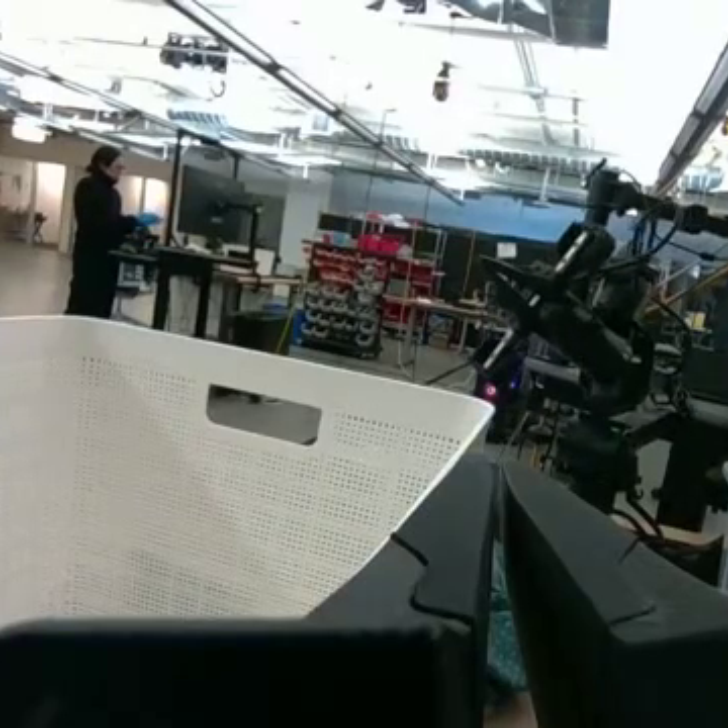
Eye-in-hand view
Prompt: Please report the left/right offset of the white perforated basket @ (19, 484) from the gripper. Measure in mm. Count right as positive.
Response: -264

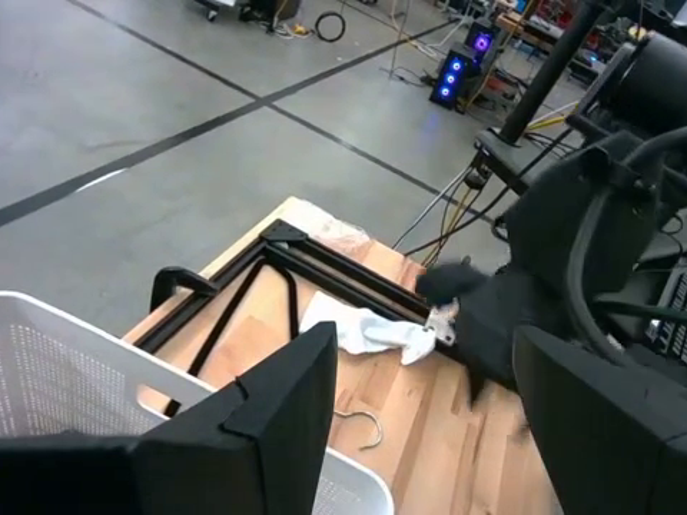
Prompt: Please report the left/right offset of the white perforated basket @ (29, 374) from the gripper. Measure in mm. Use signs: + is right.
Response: -318

